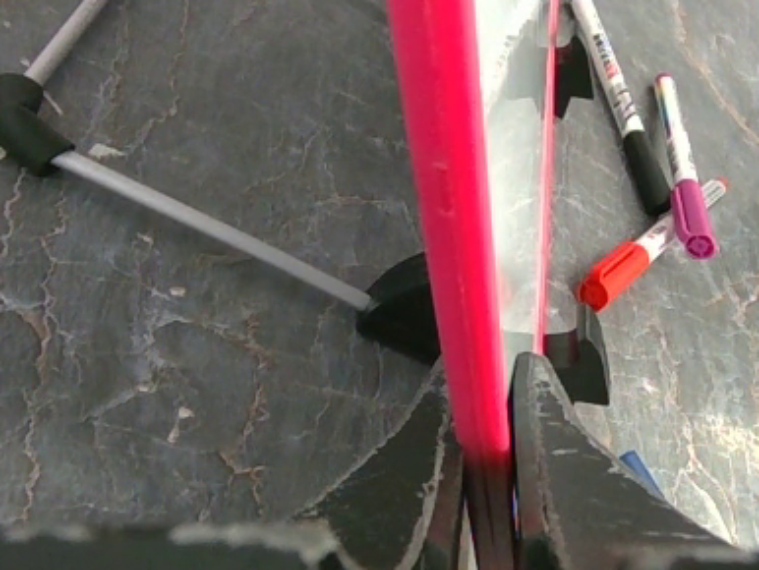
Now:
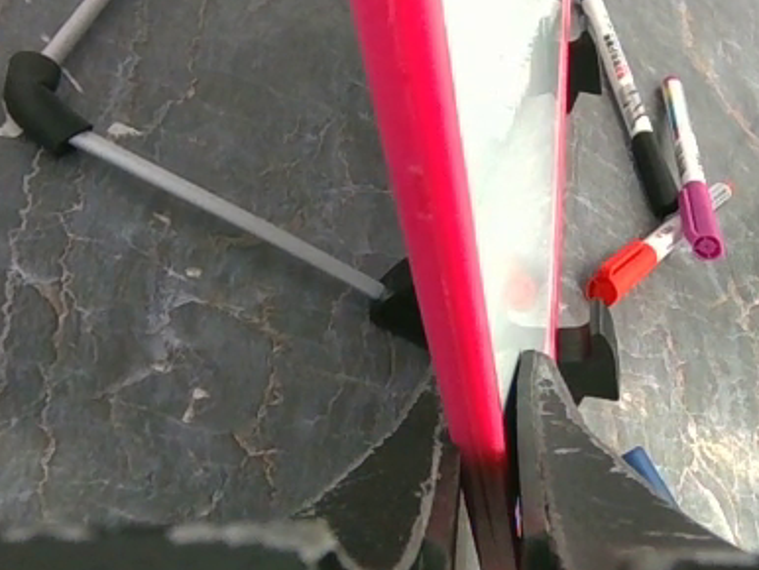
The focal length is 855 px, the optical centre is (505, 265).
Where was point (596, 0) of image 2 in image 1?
[585, 0]
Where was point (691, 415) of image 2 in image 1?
[686, 416]
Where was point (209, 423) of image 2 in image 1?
[195, 442]
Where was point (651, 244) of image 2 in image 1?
[643, 245]
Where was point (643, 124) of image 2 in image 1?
[635, 123]
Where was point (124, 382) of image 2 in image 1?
[108, 404]
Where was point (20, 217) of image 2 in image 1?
[2, 242]
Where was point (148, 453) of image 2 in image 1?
[133, 474]
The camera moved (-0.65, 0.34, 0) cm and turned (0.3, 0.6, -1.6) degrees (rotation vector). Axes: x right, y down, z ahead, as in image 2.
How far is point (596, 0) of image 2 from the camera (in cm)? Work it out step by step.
Same point in image 1: (585, 0)
Lens distortion: small
Without the rotation = (585, 0) rotated by (-0.3, -0.6, 1.6) degrees = (583, 7)
Shift in x = 583 - 596 = -13 px
Pixels from centre = 583 - 505 = 78 px
Depth = (focal length · move right - pixels from centre · move ahead) / shift = (855 · (-0.65) - 78 · 0) / (-13) = (-555.75 - 0) / (-13) = -555.75 / (-13) = 42.8 cm
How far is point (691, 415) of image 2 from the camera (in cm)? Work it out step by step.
Same point in image 1: (686, 416)
Lens distortion: small
Without the rotation = (686, 416) rotated by (-0.3, -0.6, 1.6) degrees = (672, 425)
Shift in x = 672 - 691 = -19 px
Pixels from centre = 672 - 505 = 167 px
Depth = (focal length · move right - pixels from centre · move ahead) / shift = (855 · (-0.65) - 167 · 0) / (-19) = (-555.75 - 0) / (-19) = -555.75 / (-19) = 29.2 cm
